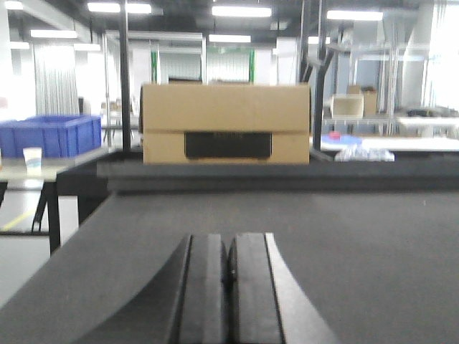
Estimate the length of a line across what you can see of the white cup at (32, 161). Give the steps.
True size ≈ 9.6 cm
Opposite edges: (32, 147), (32, 173)
Size in pixels = 173 - 147 = 26 px
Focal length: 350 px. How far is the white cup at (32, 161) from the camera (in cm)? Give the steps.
Depth = focal length · true size / size in pixels = 350 · 9.6 / 26 = 129.2 cm
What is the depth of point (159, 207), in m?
0.83
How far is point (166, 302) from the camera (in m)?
0.07
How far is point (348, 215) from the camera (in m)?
0.77
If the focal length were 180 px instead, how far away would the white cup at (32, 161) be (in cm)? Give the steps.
Depth = focal length · true size / size in pixels = 180 · 9.6 / 26 = 66.5 cm
